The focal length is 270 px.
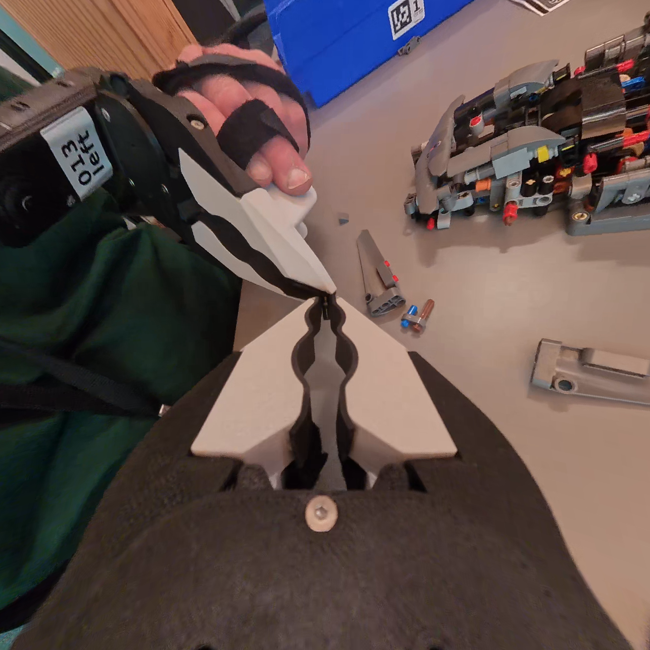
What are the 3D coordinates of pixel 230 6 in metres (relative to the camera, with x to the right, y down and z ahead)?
(-1.423, -4.812, 4.117)

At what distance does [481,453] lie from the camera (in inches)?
2.50

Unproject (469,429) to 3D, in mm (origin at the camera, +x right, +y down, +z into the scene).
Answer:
(37, 26, 69)

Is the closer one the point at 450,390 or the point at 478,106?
the point at 450,390

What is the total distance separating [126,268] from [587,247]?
0.32m

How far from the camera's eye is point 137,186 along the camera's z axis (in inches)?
6.93

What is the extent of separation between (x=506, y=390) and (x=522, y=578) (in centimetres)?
11.8

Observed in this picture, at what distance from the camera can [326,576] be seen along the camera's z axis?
0.138ft

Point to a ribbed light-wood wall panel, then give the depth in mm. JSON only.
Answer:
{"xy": [102, 35], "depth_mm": 437}

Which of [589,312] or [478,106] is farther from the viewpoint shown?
[478,106]

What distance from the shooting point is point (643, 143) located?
13.8cm

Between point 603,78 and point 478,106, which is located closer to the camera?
point 603,78

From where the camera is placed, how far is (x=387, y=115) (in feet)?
0.99

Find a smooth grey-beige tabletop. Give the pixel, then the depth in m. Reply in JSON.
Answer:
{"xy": [457, 351], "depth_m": 0.160}

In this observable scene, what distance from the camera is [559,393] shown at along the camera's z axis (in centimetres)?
13.1

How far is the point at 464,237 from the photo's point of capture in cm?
19.2

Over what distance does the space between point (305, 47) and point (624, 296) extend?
40.3cm

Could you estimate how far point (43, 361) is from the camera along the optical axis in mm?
153

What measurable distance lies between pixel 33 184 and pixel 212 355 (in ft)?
0.47
